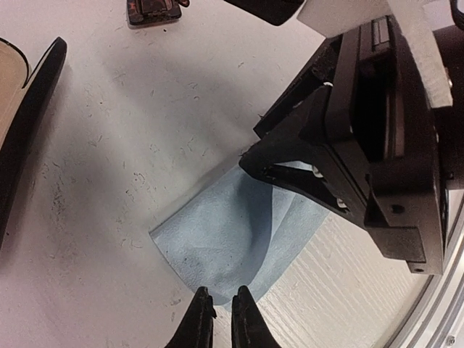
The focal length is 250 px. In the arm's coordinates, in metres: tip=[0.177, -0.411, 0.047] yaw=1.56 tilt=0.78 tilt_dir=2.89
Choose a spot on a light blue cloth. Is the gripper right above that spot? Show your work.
Light blue cloth: pixel (241, 232)
Going straight down, the gripper lands at: (207, 284)
Offset right in the picture ≈ 0.020 m
Offset up in the picture ≈ 0.030 m
Picture right, in the arm's axes = (cos(yaw), sin(yaw)) = (cos(1.56), sin(1.56)) = (0.011, 1.000)
Picture up, in the arm's axes = (-sin(yaw), cos(yaw)) = (-1.000, 0.011)
Move = offset right * picture right + offset up * picture up = 0.020 * (0.011, 1.000) + 0.030 * (-1.000, 0.011) = (-0.030, 0.020) m
Target = tip + move = (0.177, -0.411) + (-0.030, 0.020) = (0.147, -0.391) m
Length of the move = sqrt((-0.030)^2 + 0.020^2) = 0.036 m
Lined up (within 0.02 m)? 0.036 >= 0.02, so no
